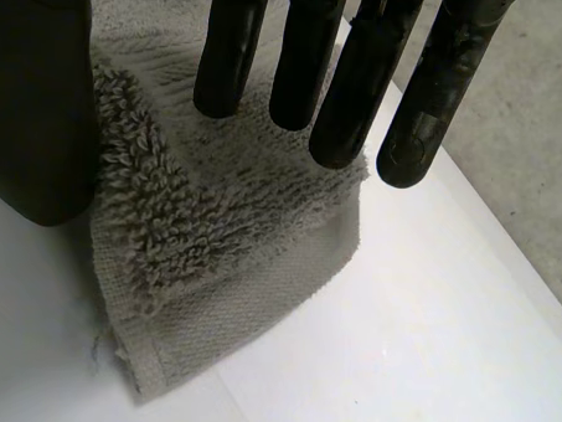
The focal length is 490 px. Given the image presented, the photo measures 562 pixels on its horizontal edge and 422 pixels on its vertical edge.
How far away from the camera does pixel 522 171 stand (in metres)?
0.577

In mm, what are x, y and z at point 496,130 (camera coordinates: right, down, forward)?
(250, -93, 580)

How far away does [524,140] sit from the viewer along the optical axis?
57.0cm

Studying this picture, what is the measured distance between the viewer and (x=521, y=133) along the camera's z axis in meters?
0.570

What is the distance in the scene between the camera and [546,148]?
562 millimetres

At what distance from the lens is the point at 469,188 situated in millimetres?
578

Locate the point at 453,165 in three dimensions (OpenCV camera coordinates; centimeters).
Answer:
(20.0, -5.3, 58.0)

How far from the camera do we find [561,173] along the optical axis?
561 mm

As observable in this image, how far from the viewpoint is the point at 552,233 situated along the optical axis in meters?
0.576

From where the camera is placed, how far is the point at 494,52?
0.564 metres

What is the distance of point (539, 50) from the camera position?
0.546 m

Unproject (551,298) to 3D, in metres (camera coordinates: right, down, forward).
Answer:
(0.285, 0.092, 0.536)
